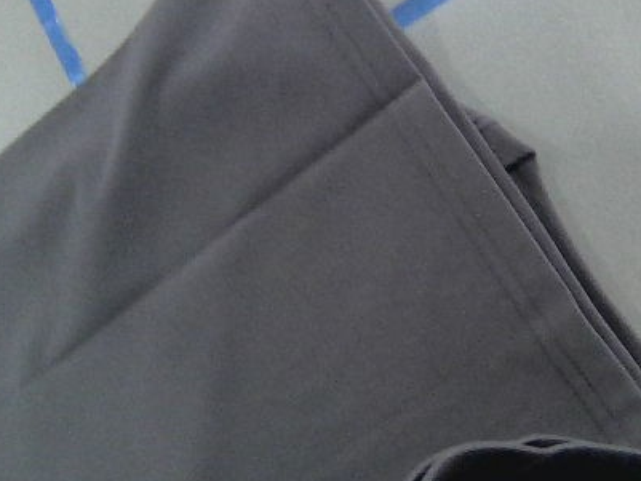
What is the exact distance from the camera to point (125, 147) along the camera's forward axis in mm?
340

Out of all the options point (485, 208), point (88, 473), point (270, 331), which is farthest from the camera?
point (88, 473)

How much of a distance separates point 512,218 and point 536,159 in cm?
2.5

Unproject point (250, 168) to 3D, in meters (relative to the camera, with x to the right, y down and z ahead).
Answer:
(-0.029, -0.030, 0.317)

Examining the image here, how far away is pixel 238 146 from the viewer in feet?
1.048

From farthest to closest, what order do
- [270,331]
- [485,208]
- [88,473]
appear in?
[88,473] > [270,331] > [485,208]

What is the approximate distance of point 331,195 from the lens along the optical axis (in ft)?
0.993

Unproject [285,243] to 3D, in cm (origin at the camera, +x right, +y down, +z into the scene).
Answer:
(-1.4, 0.1, 31.0)

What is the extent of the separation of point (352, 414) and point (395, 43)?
0.150 metres

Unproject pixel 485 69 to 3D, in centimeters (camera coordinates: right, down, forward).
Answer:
(6.4, -6.7, 28.4)

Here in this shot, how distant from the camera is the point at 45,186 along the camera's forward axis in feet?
1.162

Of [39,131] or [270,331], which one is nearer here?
[270,331]

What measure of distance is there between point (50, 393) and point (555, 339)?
0.745 ft

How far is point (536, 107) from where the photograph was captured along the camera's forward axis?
0.277 m

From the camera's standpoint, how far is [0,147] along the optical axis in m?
0.365

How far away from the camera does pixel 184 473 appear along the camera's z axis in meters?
0.324

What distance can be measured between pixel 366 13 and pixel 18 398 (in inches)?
9.25

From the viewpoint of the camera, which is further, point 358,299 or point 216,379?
point 216,379

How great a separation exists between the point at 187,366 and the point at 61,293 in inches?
2.81

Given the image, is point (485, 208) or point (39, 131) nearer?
point (485, 208)

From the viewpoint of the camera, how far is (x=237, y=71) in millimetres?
321

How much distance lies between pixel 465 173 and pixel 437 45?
0.175 feet

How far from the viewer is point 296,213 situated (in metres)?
0.308
